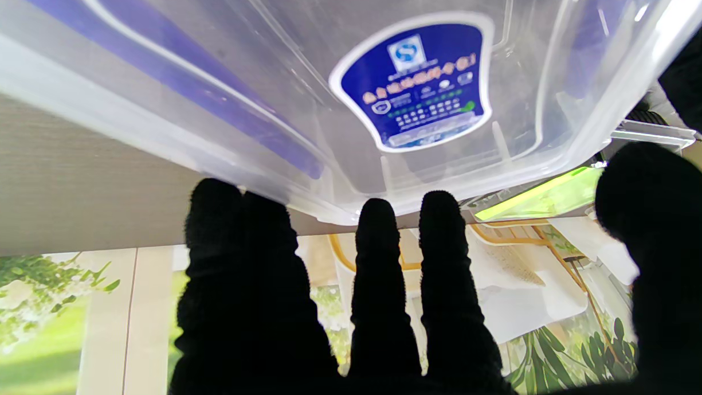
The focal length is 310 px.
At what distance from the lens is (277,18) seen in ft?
0.39

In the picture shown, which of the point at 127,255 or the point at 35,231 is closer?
the point at 35,231

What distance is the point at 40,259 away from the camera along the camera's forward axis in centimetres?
34.3

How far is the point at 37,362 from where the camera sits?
31.4 centimetres

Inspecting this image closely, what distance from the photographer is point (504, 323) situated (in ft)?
1.65

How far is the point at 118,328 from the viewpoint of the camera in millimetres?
350

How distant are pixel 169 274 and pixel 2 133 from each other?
26.0 cm

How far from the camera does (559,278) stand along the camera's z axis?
1.937 feet

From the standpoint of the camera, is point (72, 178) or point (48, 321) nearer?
point (72, 178)

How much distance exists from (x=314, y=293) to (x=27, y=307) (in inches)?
12.13

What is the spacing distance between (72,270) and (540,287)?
697mm

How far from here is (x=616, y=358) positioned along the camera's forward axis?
53.5cm

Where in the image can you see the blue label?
[416,77]

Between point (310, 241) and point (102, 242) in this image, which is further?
point (310, 241)

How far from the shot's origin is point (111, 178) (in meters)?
0.23

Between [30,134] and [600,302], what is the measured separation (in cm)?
82.1

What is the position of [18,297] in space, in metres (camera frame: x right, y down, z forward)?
(-0.344, 0.104, 0.326)

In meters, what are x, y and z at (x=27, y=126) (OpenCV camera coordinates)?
(-0.170, -0.037, 0.166)
